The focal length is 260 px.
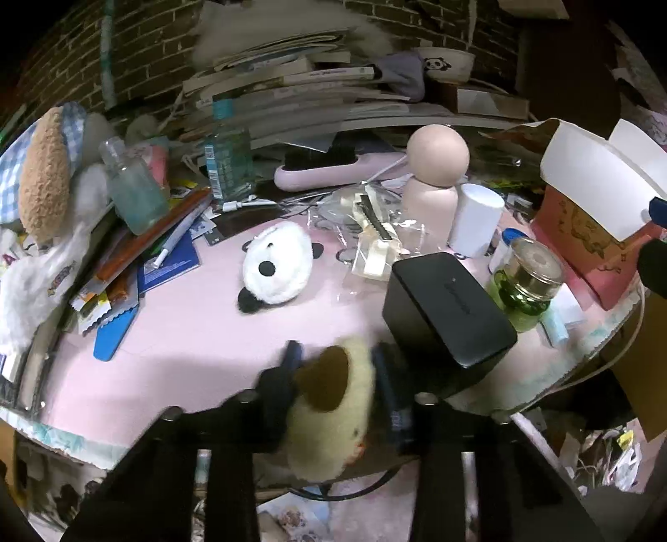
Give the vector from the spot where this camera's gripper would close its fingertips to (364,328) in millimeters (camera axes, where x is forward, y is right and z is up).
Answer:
(15, 18, 10)

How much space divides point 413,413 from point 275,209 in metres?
0.22

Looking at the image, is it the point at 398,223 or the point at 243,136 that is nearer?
the point at 398,223

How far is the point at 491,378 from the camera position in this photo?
0.386ft

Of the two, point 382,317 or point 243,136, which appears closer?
point 382,317

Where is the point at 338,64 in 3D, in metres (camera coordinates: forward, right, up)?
(0.288, 0.008, 0.340)

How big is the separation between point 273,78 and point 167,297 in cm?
31.0

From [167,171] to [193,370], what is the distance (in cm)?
23.0

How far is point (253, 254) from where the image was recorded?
0.15m

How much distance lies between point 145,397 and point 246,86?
375mm

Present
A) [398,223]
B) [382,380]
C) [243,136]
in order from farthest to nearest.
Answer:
[243,136]
[398,223]
[382,380]

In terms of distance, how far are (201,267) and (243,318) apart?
2.65 inches

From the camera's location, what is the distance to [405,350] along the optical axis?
0.411ft

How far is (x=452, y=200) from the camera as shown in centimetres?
15.0

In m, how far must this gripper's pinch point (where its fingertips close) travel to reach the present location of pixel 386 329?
0.04

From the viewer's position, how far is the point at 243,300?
0.484 feet

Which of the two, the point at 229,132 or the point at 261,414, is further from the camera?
the point at 229,132

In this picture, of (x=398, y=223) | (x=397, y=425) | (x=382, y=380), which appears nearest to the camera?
(x=397, y=425)

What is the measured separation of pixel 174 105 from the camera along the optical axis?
286 millimetres

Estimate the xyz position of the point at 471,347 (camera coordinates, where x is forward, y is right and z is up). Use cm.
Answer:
(9.1, 5.6, -2.5)

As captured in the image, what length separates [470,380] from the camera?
0.332 ft

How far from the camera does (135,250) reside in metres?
0.17

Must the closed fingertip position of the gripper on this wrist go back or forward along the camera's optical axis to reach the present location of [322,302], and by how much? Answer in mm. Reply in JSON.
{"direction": "forward", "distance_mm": 28}

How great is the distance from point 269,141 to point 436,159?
0.688 feet

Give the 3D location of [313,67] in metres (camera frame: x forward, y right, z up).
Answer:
(0.266, -0.028, 0.307)

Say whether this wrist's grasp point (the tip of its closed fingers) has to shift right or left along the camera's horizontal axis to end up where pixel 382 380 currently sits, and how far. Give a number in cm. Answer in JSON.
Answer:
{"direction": "right", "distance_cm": 1.9}

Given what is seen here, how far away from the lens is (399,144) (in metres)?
0.36
